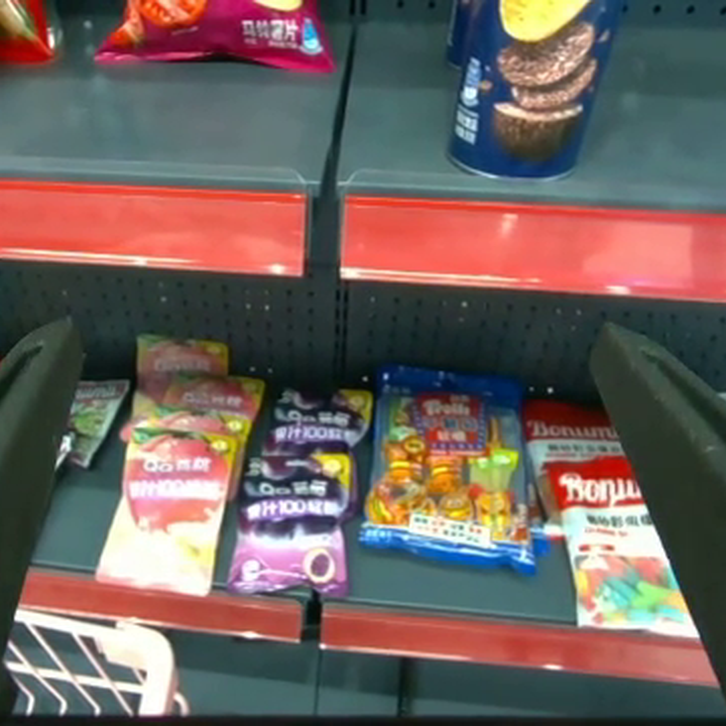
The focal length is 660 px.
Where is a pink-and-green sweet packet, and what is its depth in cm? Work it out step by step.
Pixel: (267, 31)
Endpoints: (109, 36), (325, 36)
Size in pixels = 325 − 109 = 216 px
Physical size ≈ 15.1 cm
Depth = focal length × physical size / size in pixels = 660 × 15.1 / 216 = 46.1 cm
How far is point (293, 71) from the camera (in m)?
0.444
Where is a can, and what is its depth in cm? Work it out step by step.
Pixel: (537, 61)
Endpoints: (463, 73), (596, 95)
Size in pixels = √((596 − 463)² + (95 − 73)²) = 135 px
Physical size ≈ 6.2 cm
Depth = focal length × physical size / size in pixels = 660 × 6.2 / 135 = 30.3 cm
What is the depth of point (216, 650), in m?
0.825
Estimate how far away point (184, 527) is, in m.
0.625
